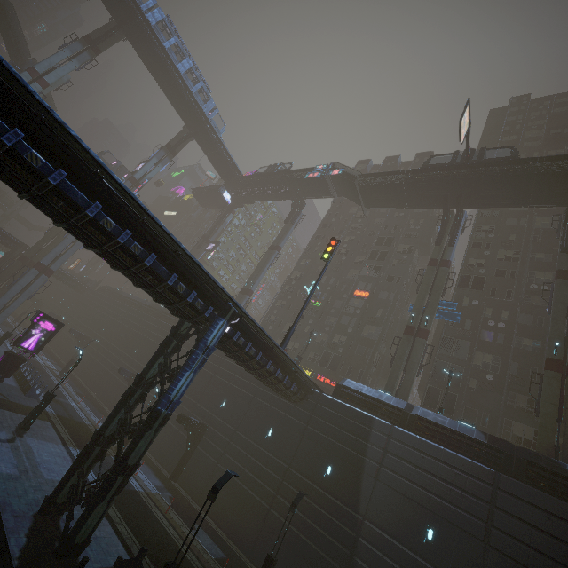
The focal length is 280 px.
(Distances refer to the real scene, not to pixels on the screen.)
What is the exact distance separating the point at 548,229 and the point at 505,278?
909cm

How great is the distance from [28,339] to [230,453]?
65.7 ft

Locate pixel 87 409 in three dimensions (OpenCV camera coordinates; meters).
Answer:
(-20.41, 13.04, 29.48)

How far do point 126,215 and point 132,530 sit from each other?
16.4 m

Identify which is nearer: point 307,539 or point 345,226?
point 307,539

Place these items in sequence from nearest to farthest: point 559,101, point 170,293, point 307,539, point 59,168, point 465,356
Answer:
point 59,168 → point 170,293 → point 307,539 → point 465,356 → point 559,101

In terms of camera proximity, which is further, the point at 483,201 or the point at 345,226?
the point at 345,226

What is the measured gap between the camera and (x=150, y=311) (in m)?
43.8

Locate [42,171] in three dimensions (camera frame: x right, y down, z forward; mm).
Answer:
(-7538, -3499, 8852)

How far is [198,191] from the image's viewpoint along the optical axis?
213 ft

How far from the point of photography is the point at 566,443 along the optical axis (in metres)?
19.1

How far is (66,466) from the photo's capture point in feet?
56.6

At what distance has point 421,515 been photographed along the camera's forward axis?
1692 centimetres

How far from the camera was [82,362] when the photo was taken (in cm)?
4294

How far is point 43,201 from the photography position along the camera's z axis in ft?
31.2

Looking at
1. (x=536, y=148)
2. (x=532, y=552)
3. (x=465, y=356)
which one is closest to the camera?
(x=532, y=552)

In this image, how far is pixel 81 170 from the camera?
942 cm

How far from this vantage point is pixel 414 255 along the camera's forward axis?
1699 inches

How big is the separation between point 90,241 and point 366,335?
33748mm

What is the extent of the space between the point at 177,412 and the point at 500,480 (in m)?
26.7

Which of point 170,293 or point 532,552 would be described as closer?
point 170,293

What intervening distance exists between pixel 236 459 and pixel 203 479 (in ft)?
11.3

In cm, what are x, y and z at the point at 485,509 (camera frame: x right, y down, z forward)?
(1118, 1256, 1580)
